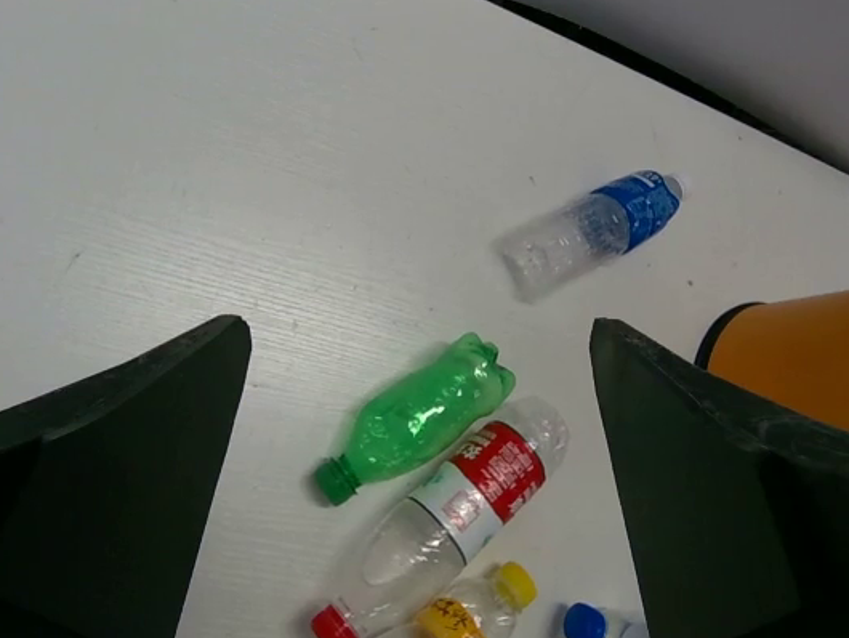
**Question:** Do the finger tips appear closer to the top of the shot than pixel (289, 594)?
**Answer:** Yes.

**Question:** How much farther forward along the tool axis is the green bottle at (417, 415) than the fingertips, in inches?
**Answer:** 4.6 in.

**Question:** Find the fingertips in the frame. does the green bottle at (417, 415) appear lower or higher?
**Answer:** Lower.

